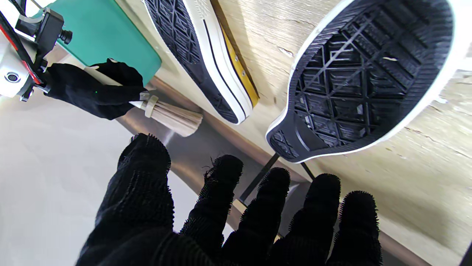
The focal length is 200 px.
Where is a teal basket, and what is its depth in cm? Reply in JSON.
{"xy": [107, 37], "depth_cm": 43.2}
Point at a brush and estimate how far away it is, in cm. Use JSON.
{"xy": [181, 119], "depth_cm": 31.3}
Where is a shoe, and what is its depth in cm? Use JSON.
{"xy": [187, 25], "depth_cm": 21.0}
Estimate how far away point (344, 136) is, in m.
0.158
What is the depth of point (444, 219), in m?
0.251
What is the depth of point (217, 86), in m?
0.267
